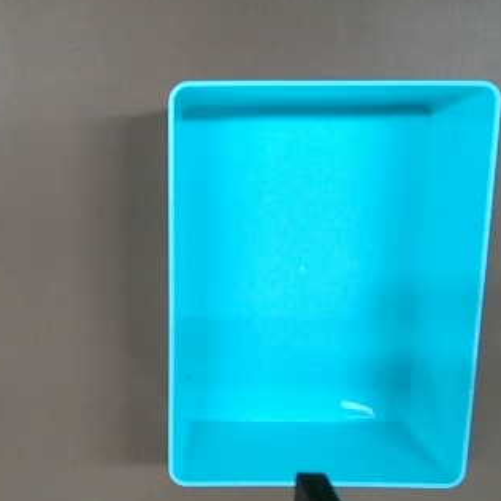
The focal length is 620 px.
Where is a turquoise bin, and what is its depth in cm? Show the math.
Location: (332, 202)
Edge pixels: (170, 284), (482, 284)
Span in pixels = 482 - 170 = 312 px
Actual span ≈ 25.6 cm
Distance = focal length × actual span / span in pixels = 620 × 25.6 / 312 = 50.9 cm
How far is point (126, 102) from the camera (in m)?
0.540
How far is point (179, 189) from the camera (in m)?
0.548
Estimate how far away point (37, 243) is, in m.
0.564
